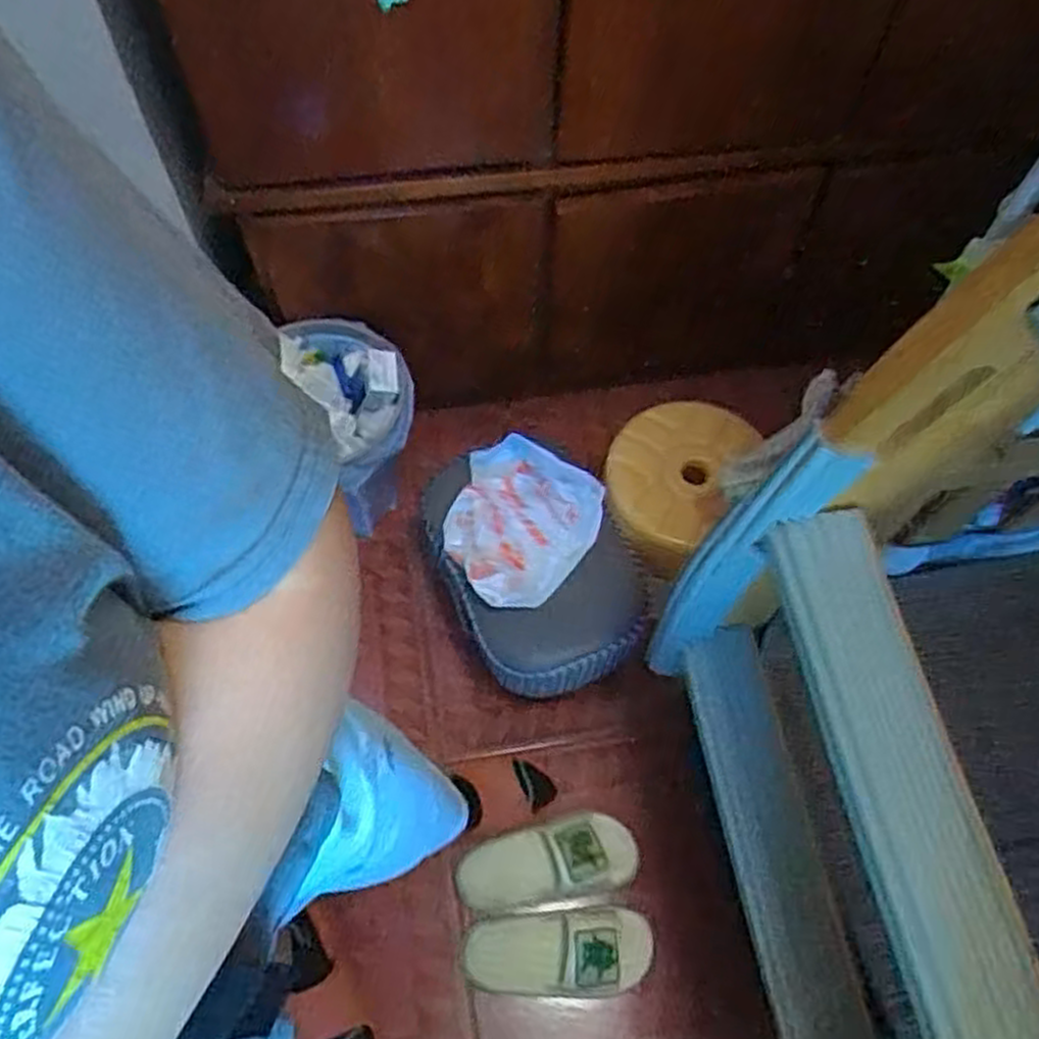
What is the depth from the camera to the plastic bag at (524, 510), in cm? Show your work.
Opposite edges: (565, 460), (485, 603)
Physical span across the line of sight ≈ 22.7 cm
Apparent span = √((565 - 485)² + (603 - 460)²) = 164 px
Focal length ≈ 810 px
Distance from the camera = focal length · physical span / apparent span = 810 · 22.7 / 164 = 112.1 cm
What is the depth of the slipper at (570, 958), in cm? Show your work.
Opposite edges: (463, 952), (653, 952)
Physical span across the line of sight ≈ 25.0 cm
Apparent span = 653 - 463 = 190 px
Distance from the camera = focal length · physical span / apparent span = 810 · 25.0 / 190 = 106.6 cm
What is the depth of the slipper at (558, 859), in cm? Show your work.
Opposite edges: (458, 894), (636, 841)
Physical span across the line of sight ≈ 25.6 cm
Apparent span = √((636 - 458)² + (894 - 841)²) = 186 px
Distance from the camera = focal length · physical span / apparent span = 810 · 25.6 / 186 = 111.5 cm
